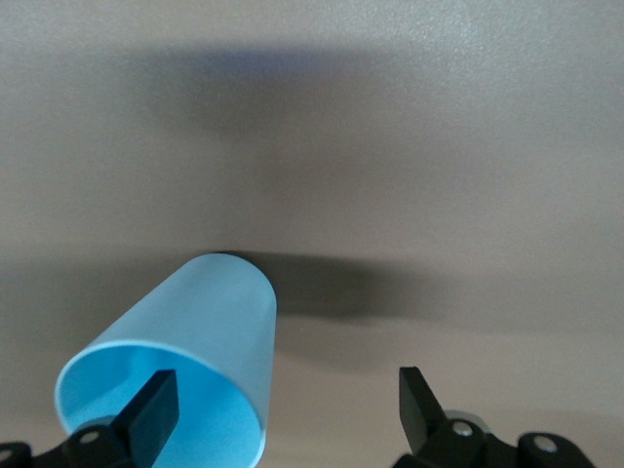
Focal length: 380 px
Prompt: Estimate the distance from the camera to the cup at (186, 376). I need it in centimetres.
Response: 19.1 centimetres.

Prompt: Tell me how far into the scene the spot at (110, 158) sits, measured from the camera. I need it in centimetres.
Response: 18.5 centimetres.

Prompt: Looking at this photo, what's the depth of the spot at (308, 423)? I need it in centimetres.
Response: 25.0 centimetres.

Prompt: Determine the distance from the cup at (186, 376) to the spot at (308, 423). I need it in centimetres.
Response: 10.0 centimetres.

Prompt: Depth of the spot at (216, 278) from the viewer? I need it in centimetres.
Response: 17.5 centimetres.

